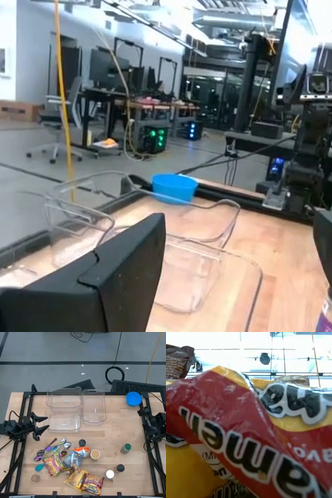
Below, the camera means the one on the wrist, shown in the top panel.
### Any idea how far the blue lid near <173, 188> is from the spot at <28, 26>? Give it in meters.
~5.934 m

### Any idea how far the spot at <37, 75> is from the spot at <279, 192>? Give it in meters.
~5.912 m

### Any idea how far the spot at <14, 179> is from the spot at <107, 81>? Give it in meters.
~1.948 m

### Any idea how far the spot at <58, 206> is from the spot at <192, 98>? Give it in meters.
~5.235 m

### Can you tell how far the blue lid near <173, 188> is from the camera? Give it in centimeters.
~72.7 cm

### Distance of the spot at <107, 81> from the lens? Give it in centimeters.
~445.0 cm

